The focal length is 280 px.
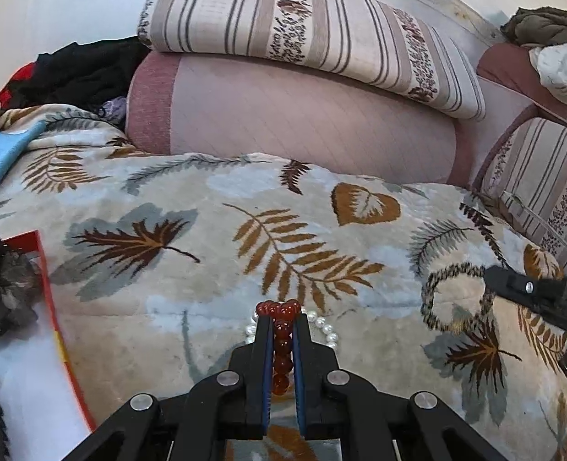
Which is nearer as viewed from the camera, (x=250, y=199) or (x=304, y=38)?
(x=250, y=199)

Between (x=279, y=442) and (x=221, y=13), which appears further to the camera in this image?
(x=221, y=13)

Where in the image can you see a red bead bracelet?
(282, 346)

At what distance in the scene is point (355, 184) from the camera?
18.74 inches

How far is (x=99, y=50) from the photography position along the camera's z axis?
453 mm

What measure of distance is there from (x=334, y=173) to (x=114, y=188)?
360 mm

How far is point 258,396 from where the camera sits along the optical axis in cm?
6.9

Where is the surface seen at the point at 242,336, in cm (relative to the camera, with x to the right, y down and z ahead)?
(-3.0, 7.8, 19.6)

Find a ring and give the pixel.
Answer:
(455,296)

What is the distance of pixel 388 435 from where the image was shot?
50 mm

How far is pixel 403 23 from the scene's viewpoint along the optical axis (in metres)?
0.475

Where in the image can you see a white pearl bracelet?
[327,330]

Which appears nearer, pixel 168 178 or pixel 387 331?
pixel 387 331

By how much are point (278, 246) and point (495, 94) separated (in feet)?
2.717

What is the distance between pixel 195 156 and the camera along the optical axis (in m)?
0.434

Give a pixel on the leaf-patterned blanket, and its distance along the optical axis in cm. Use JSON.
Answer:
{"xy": [194, 273], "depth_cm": 23.2}

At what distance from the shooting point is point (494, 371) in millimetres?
204

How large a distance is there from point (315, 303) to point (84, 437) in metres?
0.211

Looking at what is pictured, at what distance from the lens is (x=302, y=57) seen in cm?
40.7

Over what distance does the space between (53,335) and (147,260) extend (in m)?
0.110

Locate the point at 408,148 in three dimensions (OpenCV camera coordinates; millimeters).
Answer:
(267, -180, 545)
